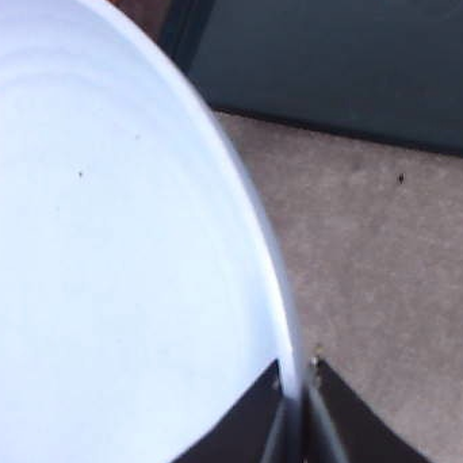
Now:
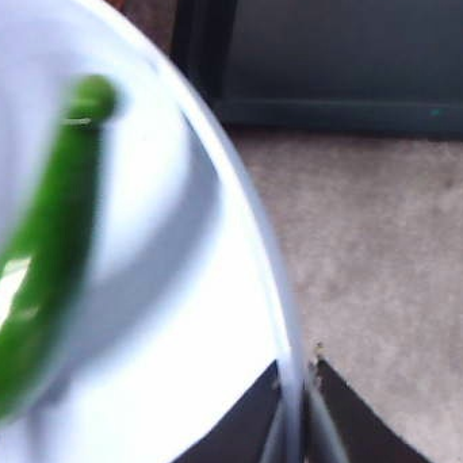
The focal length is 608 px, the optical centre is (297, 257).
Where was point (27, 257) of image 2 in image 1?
hidden
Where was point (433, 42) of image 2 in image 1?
[359, 70]
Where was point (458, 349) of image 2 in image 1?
[348, 279]
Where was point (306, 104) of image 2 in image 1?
[262, 96]
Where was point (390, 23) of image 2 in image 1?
[331, 52]
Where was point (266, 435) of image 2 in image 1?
on the gripper
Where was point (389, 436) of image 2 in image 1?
on the gripper
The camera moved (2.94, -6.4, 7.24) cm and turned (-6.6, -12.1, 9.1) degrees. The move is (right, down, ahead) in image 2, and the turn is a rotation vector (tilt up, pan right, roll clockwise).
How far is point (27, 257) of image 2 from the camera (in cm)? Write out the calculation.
Same point in image 1: hidden, so can't triangulate
Estimated depth ≈ 16.4 cm
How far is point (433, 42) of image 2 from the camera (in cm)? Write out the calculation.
Same point in image 1: (359, 70)
Lens distortion: small
Without the rotation = (359, 70) rotated by (6.6, 12.1, -9.1) degrees = (460, -38)
Shift in y = -38 - 42 = -80 px
Pixels from centre = -38 - 257 = -295 px
Depth = (focal length · move down - pixels from centre · move ahead) / shift = (608 · (-6.4) - (-295) · 7.24) / (-80) = (-3891.2 - (-2135.8)) / (-80) = -1755.4 / (-80) = 21.9 cm
